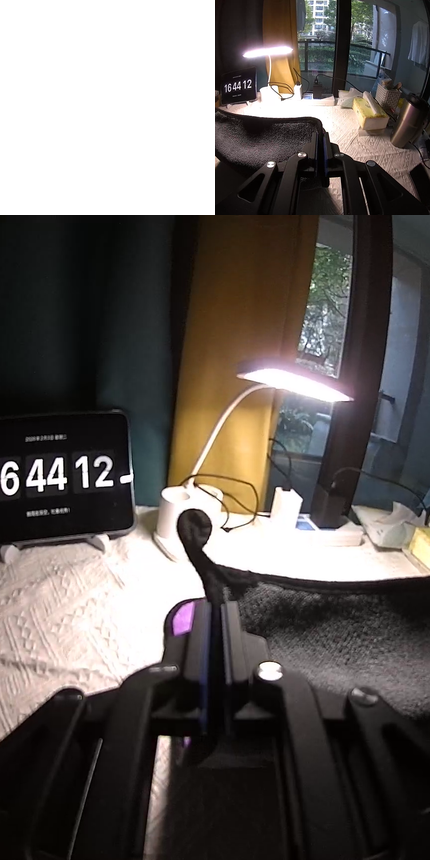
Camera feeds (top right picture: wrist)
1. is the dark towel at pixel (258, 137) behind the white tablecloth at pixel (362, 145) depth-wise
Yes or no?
no
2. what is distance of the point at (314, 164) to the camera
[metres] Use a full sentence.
From the viewpoint of this photo, the point at (314, 164) is 0.07 m away.
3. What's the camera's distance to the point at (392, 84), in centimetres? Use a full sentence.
The distance between the lens and the point at (392, 84) is 36 cm.
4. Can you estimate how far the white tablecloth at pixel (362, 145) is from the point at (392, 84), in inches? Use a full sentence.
Measured point to point, the point at (392, 84) and the white tablecloth at pixel (362, 145) are 12 in apart.
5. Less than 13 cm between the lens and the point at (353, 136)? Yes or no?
no
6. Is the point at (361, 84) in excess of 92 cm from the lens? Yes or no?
yes
